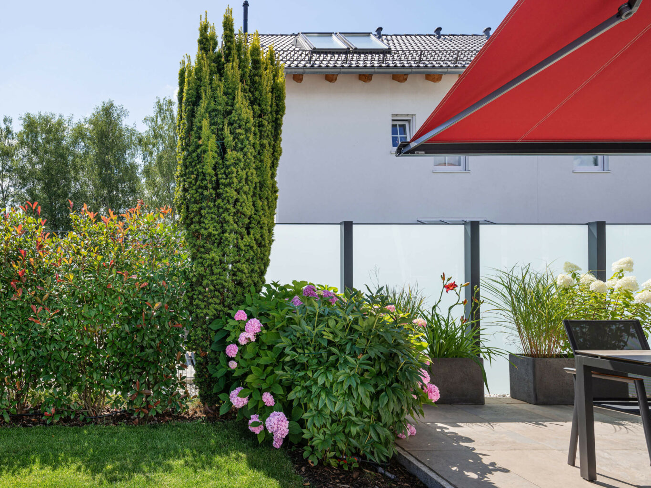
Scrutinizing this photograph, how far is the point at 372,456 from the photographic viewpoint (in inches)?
117

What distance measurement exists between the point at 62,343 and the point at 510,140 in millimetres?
4119

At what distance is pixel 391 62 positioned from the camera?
392 inches

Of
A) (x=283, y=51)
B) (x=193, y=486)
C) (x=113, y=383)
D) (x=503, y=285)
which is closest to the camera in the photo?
(x=193, y=486)

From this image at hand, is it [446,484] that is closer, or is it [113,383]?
[446,484]

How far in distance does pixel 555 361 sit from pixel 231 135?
434 centimetres

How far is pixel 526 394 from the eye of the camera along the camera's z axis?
520 cm

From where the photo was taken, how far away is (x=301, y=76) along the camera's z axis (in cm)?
990

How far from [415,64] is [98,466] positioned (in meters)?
9.39

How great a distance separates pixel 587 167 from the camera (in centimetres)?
997

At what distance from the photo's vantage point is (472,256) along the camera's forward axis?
229 inches

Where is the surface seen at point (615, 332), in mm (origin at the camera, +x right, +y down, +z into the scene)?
(2213, 673, 3318)

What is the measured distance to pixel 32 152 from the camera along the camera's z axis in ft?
80.4

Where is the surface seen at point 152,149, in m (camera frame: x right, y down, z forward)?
(-9.18, -5.00, 23.60)

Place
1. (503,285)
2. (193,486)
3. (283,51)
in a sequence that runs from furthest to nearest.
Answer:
(283,51)
(503,285)
(193,486)

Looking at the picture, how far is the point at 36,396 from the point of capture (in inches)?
162

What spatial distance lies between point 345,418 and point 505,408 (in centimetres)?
284

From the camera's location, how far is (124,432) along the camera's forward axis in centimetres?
365

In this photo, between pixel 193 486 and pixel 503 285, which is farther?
pixel 503 285

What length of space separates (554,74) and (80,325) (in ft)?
13.6

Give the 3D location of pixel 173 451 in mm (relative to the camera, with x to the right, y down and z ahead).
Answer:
(-1099, 1495, 3208)

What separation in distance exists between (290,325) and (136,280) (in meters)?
1.71
